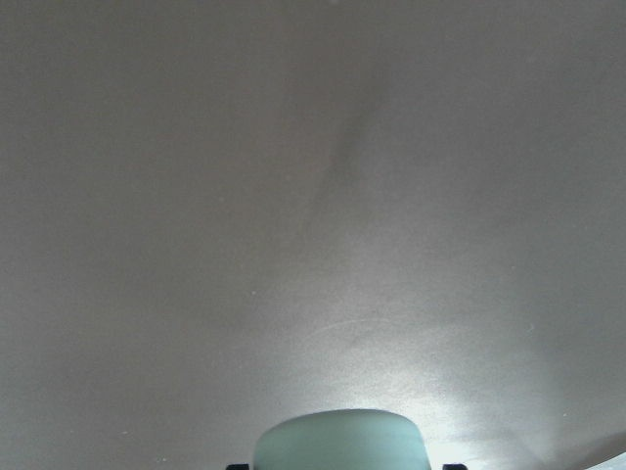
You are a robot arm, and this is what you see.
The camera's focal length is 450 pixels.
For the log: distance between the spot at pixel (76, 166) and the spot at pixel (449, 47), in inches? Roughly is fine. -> 4 in
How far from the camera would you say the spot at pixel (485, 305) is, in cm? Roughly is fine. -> 21 cm
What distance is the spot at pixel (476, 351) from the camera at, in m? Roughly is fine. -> 0.25 m
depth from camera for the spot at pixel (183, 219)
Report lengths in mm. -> 138 mm
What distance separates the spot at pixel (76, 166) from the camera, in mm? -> 117 mm
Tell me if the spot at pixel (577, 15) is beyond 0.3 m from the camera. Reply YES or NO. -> NO
